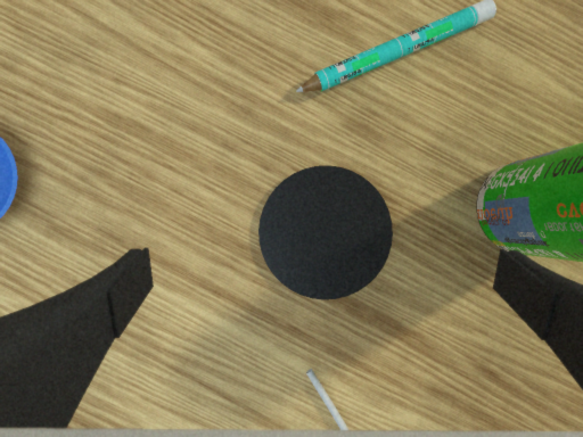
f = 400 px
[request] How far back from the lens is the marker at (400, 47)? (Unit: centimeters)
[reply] 27.1 cm.
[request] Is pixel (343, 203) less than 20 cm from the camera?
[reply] No.
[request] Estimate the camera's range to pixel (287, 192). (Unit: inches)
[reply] 10.9 in.
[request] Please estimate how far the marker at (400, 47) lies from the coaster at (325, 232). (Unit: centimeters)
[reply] 13.7 cm.
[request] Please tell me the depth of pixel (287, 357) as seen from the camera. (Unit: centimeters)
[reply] 27.9 cm.
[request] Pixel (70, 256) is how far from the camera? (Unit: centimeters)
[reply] 27.7 cm.
